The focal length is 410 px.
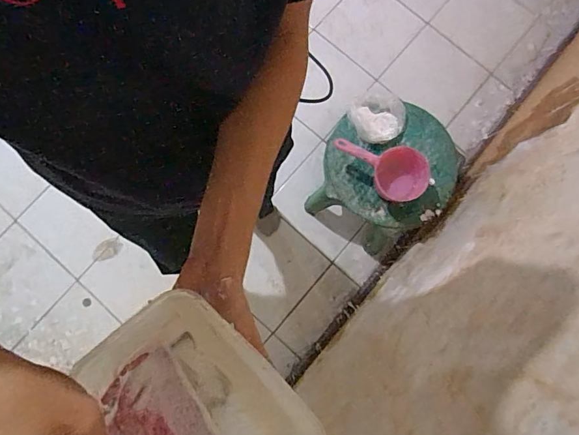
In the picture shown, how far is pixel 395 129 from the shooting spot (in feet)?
3.802

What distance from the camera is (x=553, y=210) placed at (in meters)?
0.629

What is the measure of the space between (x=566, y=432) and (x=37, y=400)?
14.99 inches

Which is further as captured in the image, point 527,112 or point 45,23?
point 527,112

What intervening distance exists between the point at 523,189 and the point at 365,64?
2.835 ft

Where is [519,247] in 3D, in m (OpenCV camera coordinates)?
(0.357, 0.043, 0.640)

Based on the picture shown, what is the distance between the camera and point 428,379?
0.612 m

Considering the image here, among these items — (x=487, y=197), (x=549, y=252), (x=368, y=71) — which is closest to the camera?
(x=549, y=252)

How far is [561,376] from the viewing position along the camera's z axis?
0.390 m

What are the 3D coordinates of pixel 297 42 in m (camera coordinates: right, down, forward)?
(0.009, -0.176, 0.400)

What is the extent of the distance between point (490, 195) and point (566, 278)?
1.709 ft

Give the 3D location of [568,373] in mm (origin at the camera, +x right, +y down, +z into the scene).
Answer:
(255, 140, 386)

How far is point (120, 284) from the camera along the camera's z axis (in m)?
1.410

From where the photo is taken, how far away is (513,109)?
139.1cm

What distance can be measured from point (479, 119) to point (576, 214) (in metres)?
0.970

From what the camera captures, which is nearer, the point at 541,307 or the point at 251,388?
the point at 251,388

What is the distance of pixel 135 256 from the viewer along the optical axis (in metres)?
1.398

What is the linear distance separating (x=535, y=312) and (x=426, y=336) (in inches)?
9.68

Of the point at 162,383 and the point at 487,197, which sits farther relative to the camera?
the point at 487,197

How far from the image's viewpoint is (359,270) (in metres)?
1.382

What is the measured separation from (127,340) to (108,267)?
1.149m

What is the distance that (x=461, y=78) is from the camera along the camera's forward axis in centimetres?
146.3

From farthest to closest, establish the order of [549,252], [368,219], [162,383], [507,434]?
[368,219], [549,252], [507,434], [162,383]
